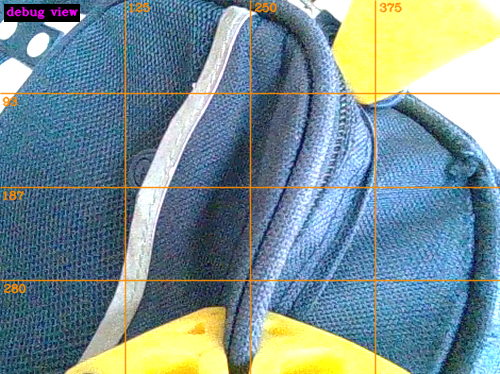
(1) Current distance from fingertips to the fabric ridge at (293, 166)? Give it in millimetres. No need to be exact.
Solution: 41
